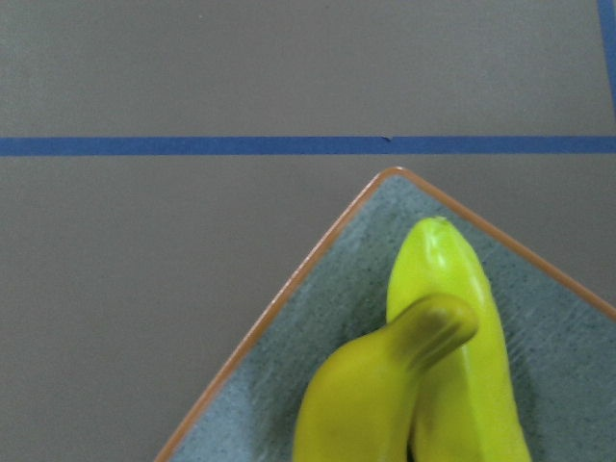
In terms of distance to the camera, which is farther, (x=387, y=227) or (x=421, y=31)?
(x=421, y=31)

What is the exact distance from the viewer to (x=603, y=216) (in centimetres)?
23.9

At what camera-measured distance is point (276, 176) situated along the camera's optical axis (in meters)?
0.235

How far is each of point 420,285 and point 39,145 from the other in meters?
0.207

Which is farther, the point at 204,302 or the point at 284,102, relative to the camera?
the point at 284,102

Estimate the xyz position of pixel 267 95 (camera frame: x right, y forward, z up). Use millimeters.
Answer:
(-22, 243, 75)

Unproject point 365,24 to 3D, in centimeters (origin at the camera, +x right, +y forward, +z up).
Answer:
(3.3, 25.4, 11.9)

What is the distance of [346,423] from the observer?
13.1 cm

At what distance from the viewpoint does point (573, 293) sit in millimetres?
170

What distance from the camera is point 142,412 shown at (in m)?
0.211

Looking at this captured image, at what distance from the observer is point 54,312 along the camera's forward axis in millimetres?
218

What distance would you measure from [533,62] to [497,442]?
21.3 cm

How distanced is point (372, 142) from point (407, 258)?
108mm

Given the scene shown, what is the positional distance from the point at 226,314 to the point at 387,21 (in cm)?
18.5

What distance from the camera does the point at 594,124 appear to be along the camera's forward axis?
24.9 centimetres

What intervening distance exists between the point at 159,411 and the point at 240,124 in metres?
0.150

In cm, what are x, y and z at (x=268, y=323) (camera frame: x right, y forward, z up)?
(-1.4, 16.1, -3.3)

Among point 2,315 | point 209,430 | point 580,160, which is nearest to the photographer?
point 209,430

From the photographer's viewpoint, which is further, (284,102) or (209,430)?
(284,102)

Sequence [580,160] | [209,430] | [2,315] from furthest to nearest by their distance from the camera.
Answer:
1. [580,160]
2. [2,315]
3. [209,430]

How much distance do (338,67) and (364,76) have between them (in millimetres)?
15

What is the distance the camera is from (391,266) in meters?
0.171

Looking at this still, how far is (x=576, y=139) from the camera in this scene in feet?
0.810
